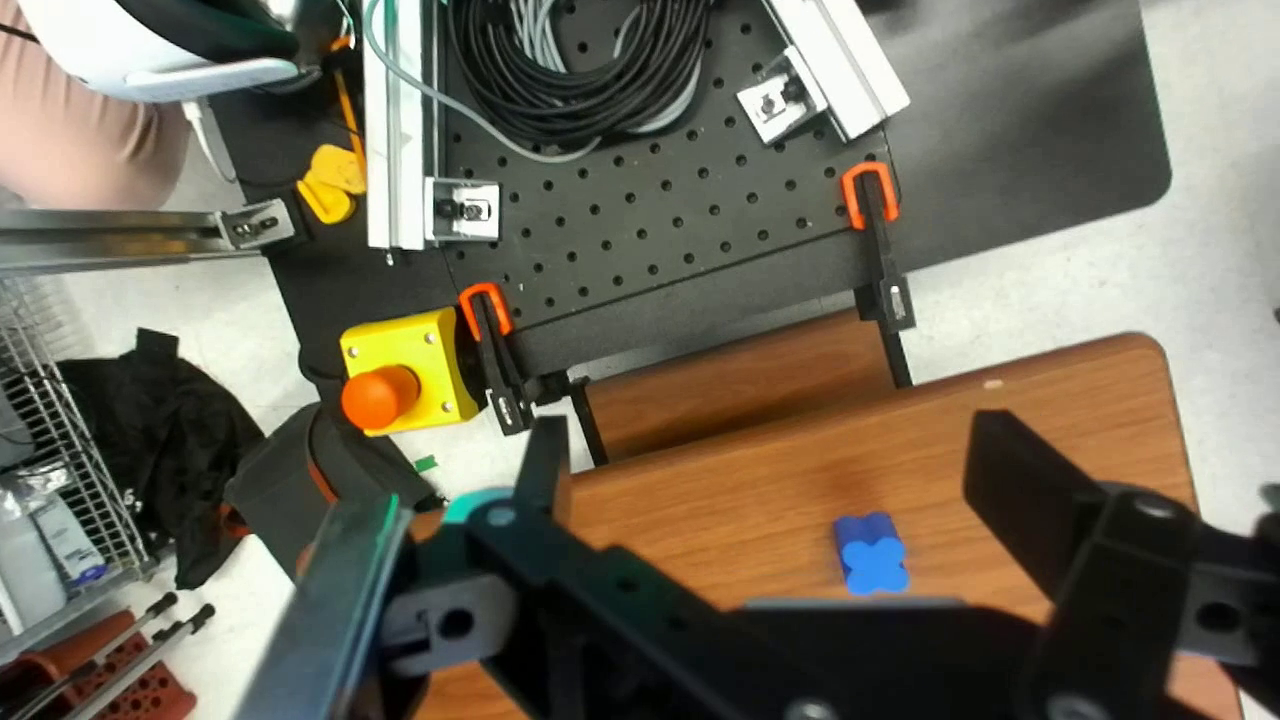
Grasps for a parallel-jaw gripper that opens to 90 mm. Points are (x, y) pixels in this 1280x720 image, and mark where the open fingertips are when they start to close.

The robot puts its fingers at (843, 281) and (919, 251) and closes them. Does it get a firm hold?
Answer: Yes

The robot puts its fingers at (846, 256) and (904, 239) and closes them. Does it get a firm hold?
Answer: Yes

